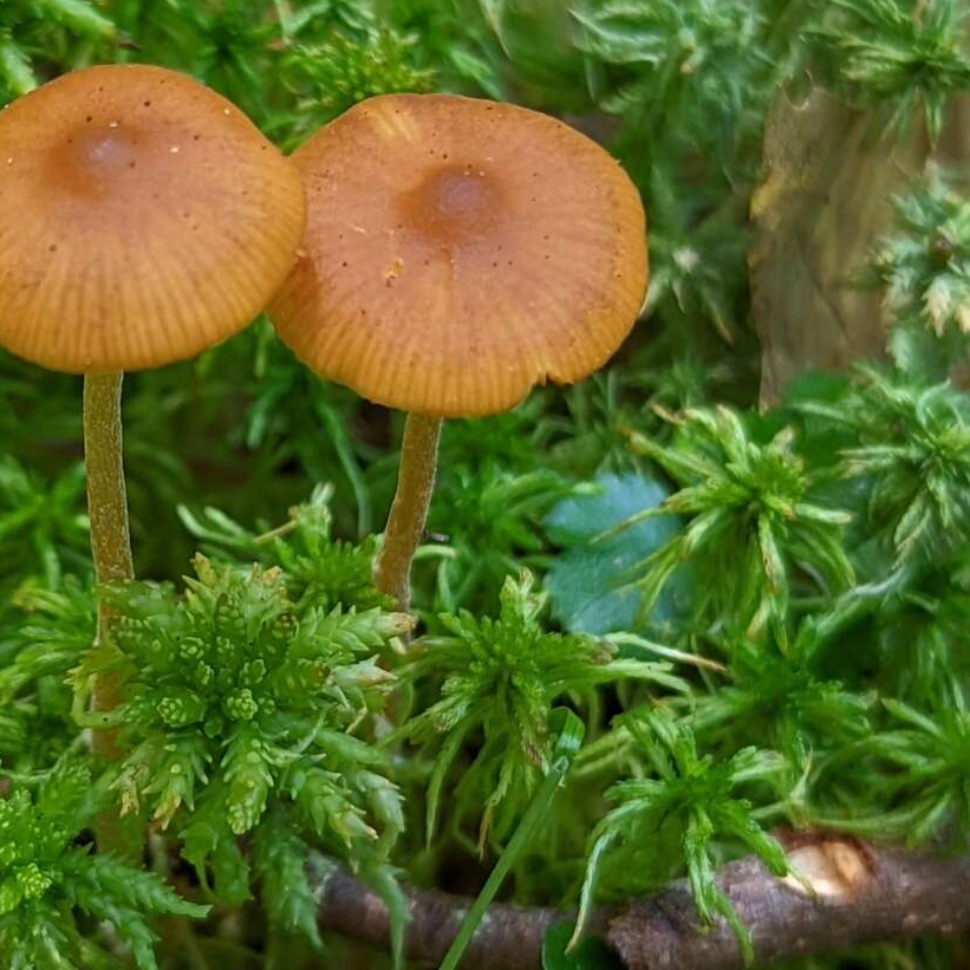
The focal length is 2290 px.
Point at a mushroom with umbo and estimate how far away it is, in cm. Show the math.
Location: (457, 272)
Opposite edges: (375, 577), (515, 108)
Apparent span = √((515 - 375)² + (577 - 108)²) = 489 px
Actual span ≈ 2.8 cm
Distance from the camera = focal length · actual span / apparent span = 2290 · 2.8 / 489 = 13.1 cm
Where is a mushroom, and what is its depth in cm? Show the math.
Location: (116, 241)
Opposite edges: (97, 579), (144, 71)
Apparent span = √((144 - 97)² + (579 - 71)²) = 510 px
Actual span ≈ 2.8 cm
Distance from the camera = focal length · actual span / apparent span = 2290 · 2.8 / 510 = 12.6 cm
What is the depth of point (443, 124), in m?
0.139
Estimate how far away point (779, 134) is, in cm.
18.1
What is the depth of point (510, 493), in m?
0.165
